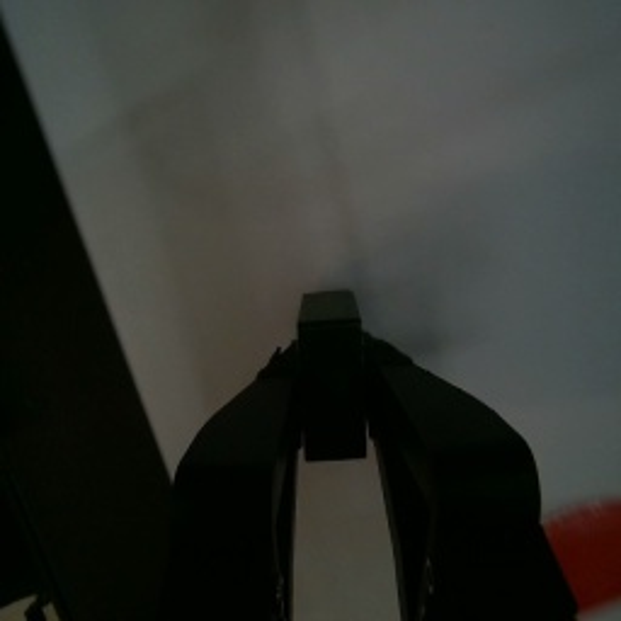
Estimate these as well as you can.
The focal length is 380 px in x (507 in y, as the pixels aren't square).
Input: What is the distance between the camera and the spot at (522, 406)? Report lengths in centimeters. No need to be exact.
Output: 17 cm
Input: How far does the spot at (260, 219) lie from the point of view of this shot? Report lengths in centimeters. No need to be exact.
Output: 17 cm
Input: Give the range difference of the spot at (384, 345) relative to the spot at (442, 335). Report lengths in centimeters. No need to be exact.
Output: -4 cm
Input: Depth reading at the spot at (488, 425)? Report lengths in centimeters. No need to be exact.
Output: 8 cm
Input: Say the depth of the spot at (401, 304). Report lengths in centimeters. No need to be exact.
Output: 17 cm
